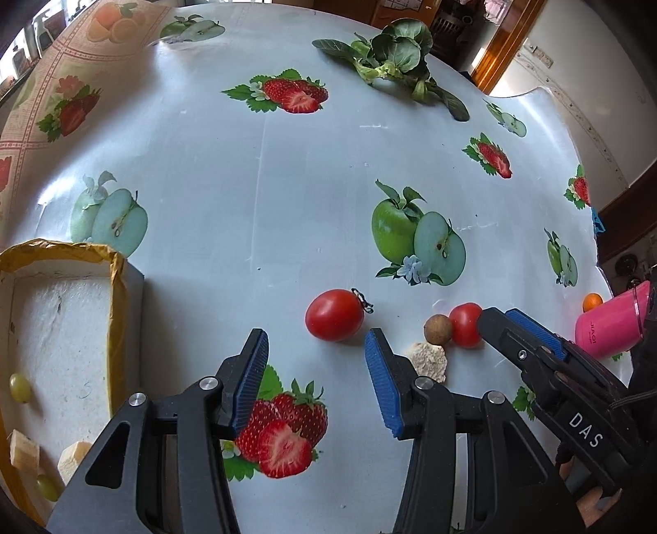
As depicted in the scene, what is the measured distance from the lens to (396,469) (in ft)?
0.407

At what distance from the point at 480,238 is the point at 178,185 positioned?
26.0cm

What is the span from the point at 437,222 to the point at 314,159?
0.366ft

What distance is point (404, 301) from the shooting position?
17.0 cm

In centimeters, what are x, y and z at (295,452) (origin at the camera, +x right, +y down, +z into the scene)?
(-1.3, 11.0, 12.4)

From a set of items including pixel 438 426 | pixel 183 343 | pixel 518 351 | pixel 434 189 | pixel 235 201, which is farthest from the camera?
pixel 434 189

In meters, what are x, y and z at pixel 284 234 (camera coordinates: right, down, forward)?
(-0.021, -0.023, 0.166)

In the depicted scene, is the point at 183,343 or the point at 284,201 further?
the point at 284,201

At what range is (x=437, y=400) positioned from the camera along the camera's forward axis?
6.6 centimetres

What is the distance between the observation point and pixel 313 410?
0.448ft

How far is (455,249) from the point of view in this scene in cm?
19.0

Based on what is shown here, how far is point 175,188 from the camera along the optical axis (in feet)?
0.516

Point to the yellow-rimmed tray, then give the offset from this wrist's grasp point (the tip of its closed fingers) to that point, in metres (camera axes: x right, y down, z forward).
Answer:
[117,312], offset (-0.106, -0.012, -0.027)

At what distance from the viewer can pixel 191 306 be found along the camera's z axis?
14.4 cm

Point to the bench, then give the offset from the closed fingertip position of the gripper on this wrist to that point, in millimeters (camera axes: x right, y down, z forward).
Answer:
(288, 197), offset (-19, -85, 40)

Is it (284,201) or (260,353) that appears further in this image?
(284,201)

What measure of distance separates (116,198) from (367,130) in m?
0.220

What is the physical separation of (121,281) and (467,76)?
56.1 centimetres

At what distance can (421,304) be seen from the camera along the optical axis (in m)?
0.171
